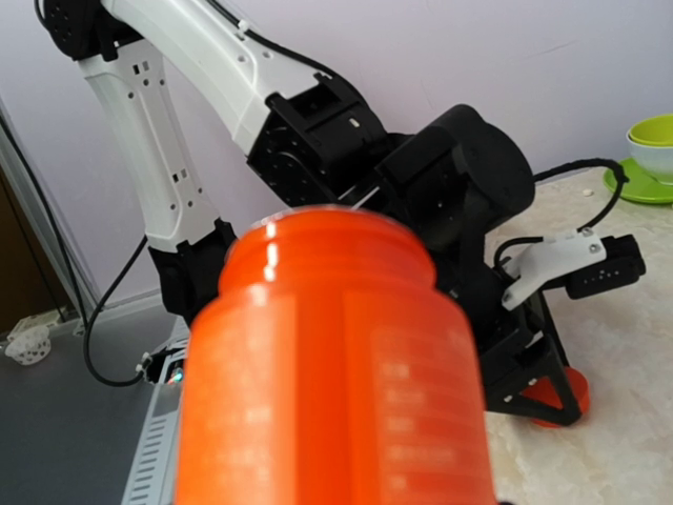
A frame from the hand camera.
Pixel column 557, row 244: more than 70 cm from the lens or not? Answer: no
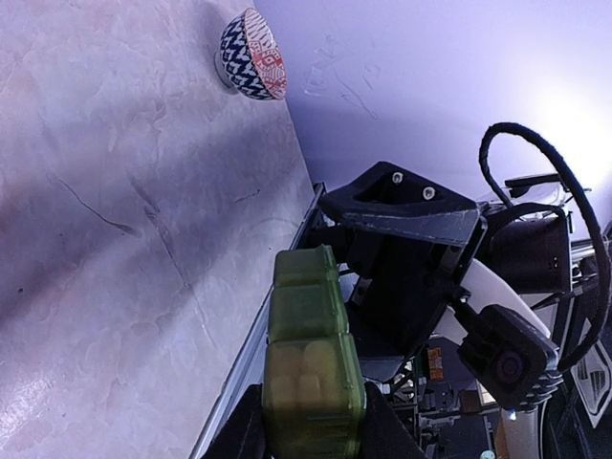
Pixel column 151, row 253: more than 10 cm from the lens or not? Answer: yes
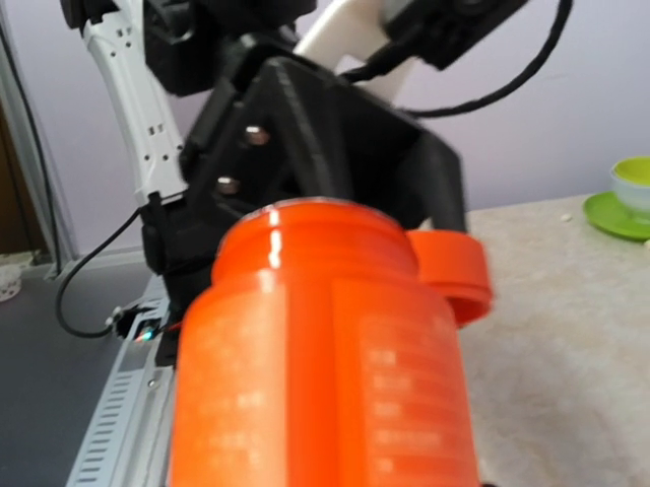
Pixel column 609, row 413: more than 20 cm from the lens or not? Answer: yes
